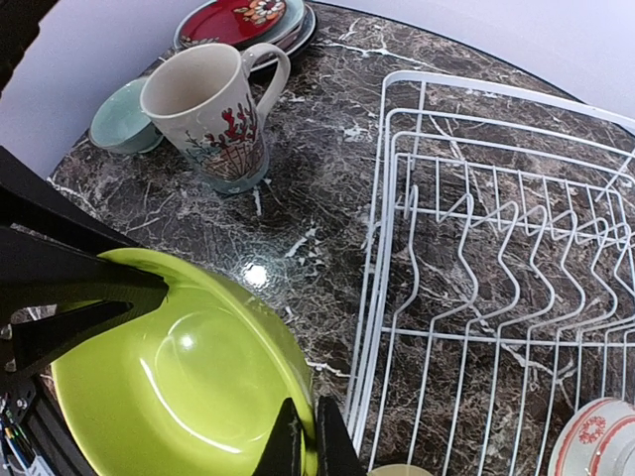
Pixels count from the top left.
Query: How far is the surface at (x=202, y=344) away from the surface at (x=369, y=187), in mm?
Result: 250 mm
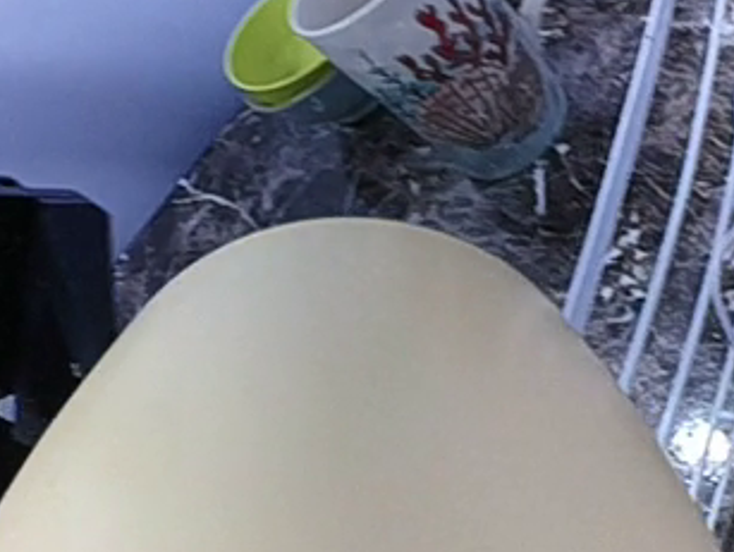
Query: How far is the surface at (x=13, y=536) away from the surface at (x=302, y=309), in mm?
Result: 39 mm
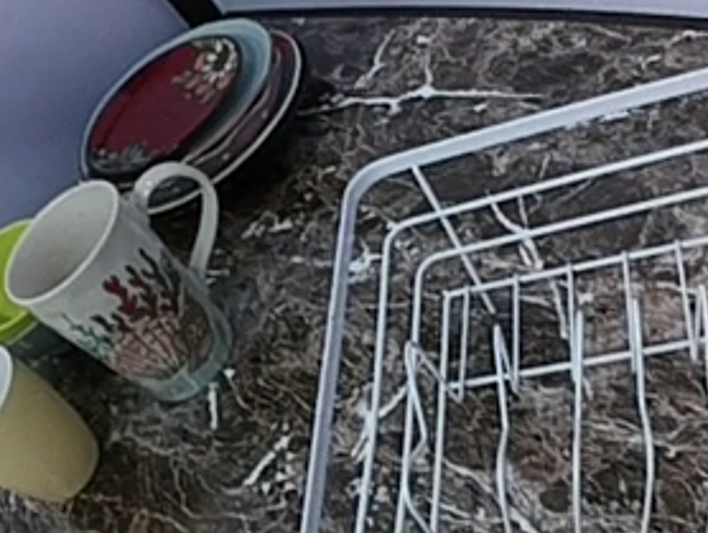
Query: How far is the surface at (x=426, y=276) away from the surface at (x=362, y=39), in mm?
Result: 286 mm
